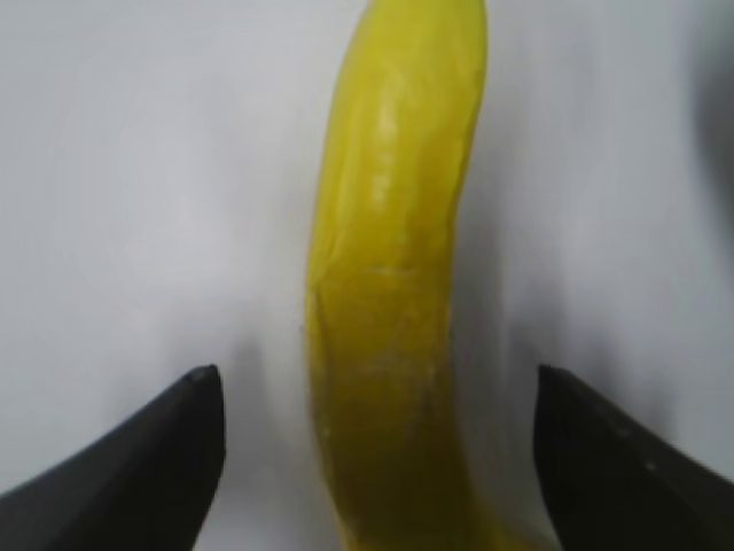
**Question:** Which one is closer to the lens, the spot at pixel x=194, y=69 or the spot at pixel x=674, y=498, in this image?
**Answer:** the spot at pixel x=674, y=498

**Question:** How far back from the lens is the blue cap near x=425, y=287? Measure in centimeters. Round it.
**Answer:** not in the image

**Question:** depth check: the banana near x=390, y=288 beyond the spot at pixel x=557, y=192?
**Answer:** nope

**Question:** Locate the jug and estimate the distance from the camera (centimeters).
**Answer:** can't see any jug

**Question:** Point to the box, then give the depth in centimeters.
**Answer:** not in frame

